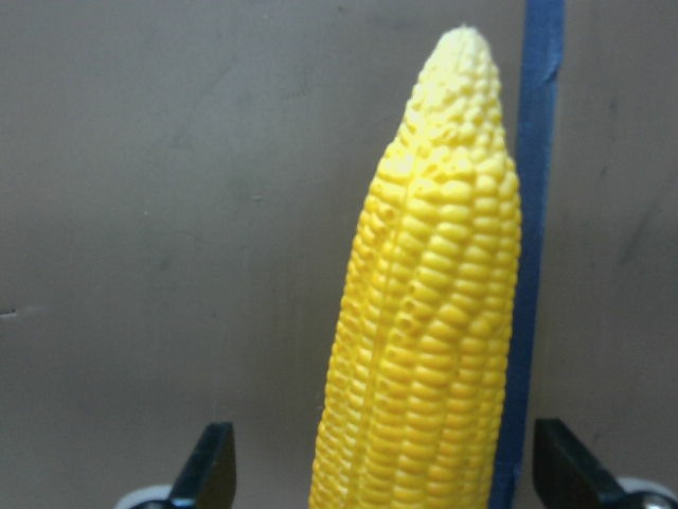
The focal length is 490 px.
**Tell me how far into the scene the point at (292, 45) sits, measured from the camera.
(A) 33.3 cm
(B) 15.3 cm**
B

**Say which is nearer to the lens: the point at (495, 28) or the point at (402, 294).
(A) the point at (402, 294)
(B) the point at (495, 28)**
A

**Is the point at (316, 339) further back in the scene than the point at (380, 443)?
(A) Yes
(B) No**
A

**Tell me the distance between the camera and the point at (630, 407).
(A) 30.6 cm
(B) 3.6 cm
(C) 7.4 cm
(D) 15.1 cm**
D

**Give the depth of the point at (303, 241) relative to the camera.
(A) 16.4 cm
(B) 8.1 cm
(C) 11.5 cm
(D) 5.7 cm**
A

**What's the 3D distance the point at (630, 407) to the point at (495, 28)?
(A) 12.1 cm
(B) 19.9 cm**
A

